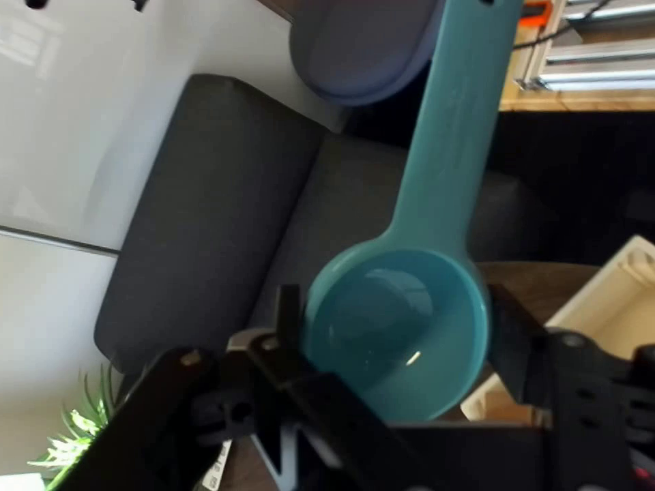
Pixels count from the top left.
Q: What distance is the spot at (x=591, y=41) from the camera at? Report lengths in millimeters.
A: 575
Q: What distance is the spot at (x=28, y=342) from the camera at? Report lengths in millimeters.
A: 1700
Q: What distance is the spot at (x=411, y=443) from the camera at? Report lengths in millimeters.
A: 92
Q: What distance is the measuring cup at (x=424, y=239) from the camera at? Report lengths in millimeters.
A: 151
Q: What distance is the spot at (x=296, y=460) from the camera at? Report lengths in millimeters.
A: 102
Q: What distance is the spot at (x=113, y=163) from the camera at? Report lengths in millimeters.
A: 1682
